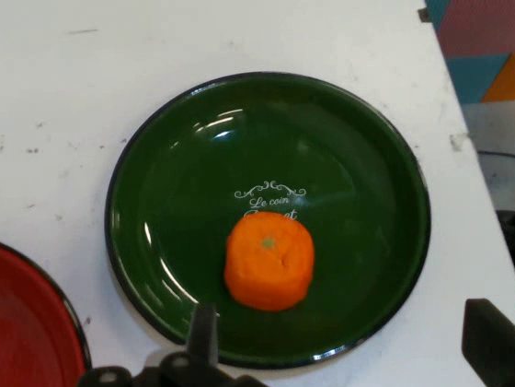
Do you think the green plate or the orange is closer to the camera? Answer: The orange
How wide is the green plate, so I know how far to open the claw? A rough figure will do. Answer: 22 centimeters
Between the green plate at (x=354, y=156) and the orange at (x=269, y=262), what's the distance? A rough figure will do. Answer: 13 centimeters
